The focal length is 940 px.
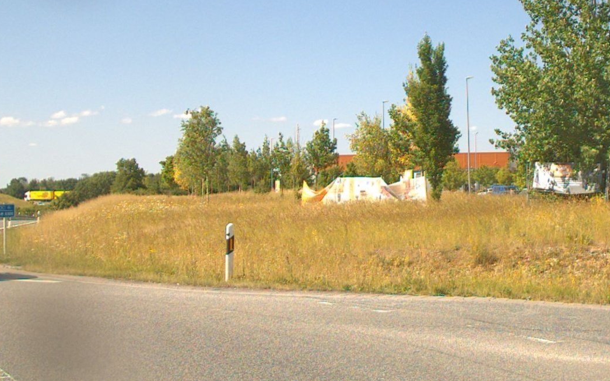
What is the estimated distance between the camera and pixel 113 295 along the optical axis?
47.0ft

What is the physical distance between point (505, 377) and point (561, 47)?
85.5 ft

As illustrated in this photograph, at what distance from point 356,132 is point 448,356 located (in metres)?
57.0

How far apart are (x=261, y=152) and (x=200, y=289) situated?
216ft

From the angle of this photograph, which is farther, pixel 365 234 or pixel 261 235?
pixel 261 235

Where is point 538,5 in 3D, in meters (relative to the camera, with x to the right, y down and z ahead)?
(7.54, -5.72, 29.88)

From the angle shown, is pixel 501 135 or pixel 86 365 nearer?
pixel 86 365

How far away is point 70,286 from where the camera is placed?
16.2 meters

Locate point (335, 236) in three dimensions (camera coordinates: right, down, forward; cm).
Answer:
(63, 92, 1968)

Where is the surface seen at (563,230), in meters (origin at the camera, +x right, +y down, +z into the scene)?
(4.99, 0.74, 17.81)

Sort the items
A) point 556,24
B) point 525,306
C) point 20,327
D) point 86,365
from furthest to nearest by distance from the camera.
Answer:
1. point 556,24
2. point 525,306
3. point 20,327
4. point 86,365

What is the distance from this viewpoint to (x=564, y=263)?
648 inches

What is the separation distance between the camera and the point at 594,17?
2893 cm

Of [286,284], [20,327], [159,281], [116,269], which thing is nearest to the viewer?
[20,327]

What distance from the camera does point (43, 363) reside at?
8540mm

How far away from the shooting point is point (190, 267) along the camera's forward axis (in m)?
18.0

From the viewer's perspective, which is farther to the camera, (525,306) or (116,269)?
(116,269)

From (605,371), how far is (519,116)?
22.9 meters

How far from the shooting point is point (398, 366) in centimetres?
782

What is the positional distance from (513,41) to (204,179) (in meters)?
36.2

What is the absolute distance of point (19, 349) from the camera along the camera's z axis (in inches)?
369

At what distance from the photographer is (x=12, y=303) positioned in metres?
13.7

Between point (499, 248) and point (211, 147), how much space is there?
128 ft
